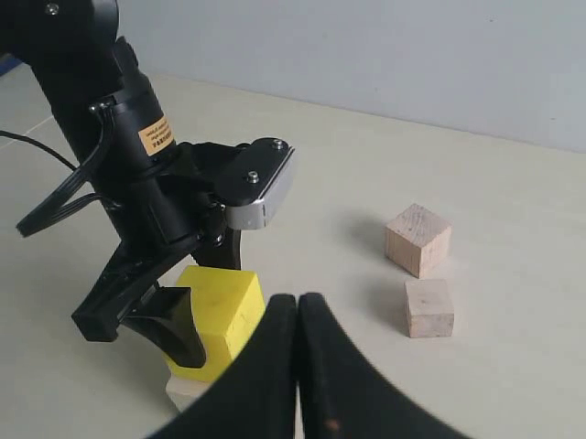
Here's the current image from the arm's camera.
Estimate the camera's range to the smallest tan cube at 430,308. A rough figure will do.
Answer: 42 centimeters
Please say if the yellow cube at 226,296 is on the left or right of the tool.
Answer: Left
Should the TCP slide left or right to align with the smallest tan cube at 430,308?
Answer: Right
Give me the depth of the yellow cube at 226,296. A rough figure will do.
Answer: 35 centimeters
